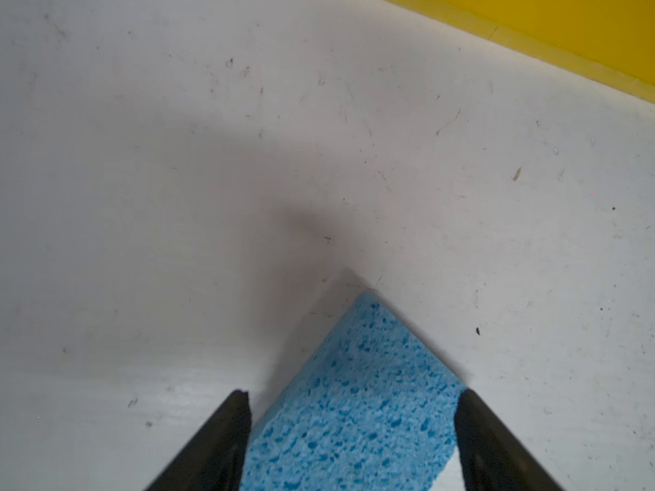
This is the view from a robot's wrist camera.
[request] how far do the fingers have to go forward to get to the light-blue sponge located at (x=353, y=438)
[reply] 2cm
